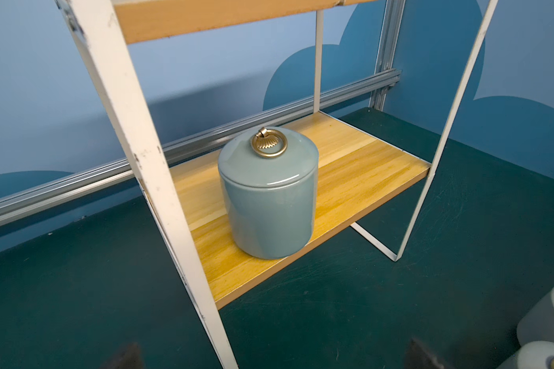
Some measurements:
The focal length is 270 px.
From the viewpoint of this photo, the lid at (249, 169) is 17 cm away.
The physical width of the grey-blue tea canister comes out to 7 cm.
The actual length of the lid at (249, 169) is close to 7 cm.
